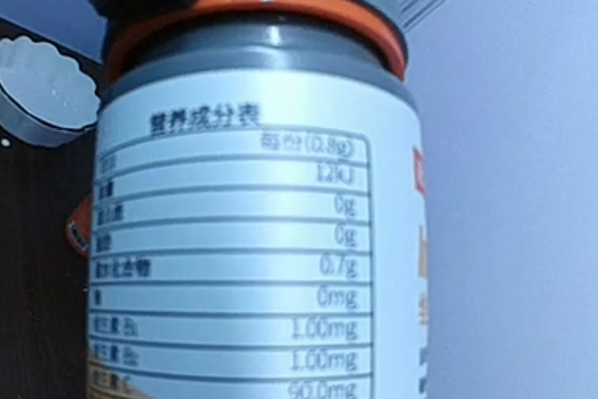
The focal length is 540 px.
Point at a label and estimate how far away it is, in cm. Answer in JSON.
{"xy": [260, 239], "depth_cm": 6.0}
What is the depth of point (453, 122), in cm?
74.4
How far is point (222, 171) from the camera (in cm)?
6.1
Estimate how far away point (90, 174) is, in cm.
55.7
